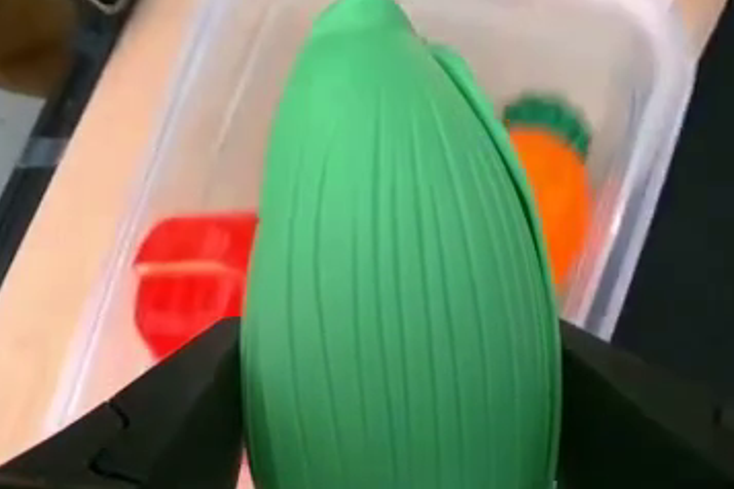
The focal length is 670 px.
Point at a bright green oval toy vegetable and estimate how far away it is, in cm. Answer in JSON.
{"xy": [397, 329], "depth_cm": 7.7}
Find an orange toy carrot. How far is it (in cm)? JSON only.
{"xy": [543, 122], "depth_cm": 21.1}
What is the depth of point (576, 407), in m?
0.09
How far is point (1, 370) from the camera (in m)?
0.27
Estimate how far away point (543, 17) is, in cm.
22.7
